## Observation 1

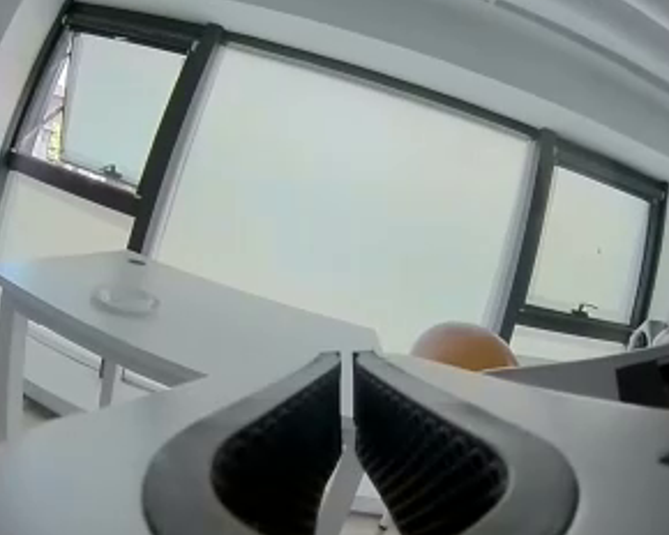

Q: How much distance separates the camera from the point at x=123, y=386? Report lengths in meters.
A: 1.54 meters.
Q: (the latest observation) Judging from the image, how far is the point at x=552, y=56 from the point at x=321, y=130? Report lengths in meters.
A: 1.09 meters.
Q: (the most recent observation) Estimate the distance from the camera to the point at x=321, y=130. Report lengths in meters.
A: 1.47 meters.
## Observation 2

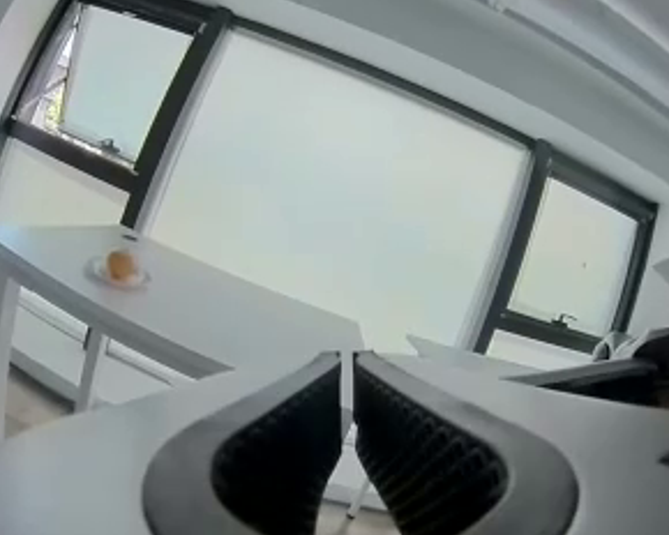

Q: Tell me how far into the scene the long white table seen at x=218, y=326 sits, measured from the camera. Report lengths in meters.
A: 0.75 meters.
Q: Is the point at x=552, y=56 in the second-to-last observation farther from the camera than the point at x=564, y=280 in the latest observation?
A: Nope.
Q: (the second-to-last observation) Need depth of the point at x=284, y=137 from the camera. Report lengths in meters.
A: 1.47 meters.
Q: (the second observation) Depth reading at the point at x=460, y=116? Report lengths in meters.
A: 1.47 meters.
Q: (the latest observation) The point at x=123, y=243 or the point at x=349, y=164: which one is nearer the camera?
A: The point at x=123, y=243.
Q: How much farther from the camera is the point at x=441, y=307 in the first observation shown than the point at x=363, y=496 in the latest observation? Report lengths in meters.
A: 0.23 meters.
